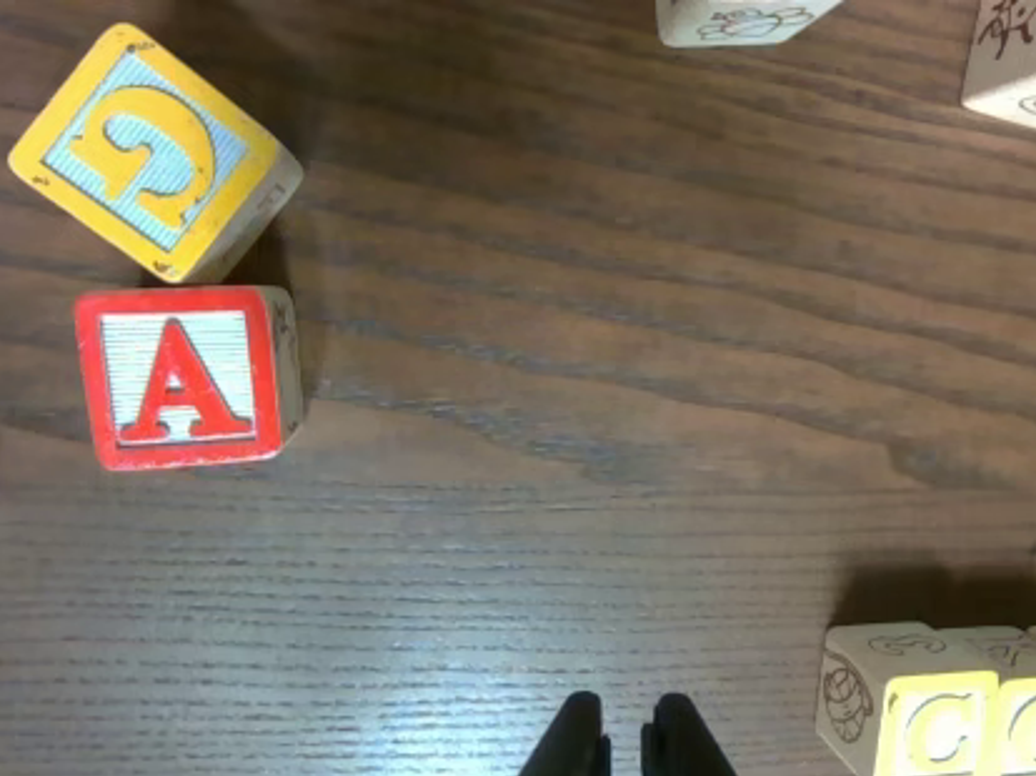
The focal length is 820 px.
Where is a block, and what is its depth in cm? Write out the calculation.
Location: (141, 151)
Endpoints: (100, 237), (215, 92)
Span in the image = sqrt((215 - 100)**2 + (237 - 92)**2) = 185 px
Real span ~ 3.0 cm
Distance = focal length * real span / span in the image = 820 * 3.0 / 185 = 13.3 cm
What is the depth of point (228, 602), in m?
0.17
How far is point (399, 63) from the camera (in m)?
0.16
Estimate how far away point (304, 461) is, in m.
0.17
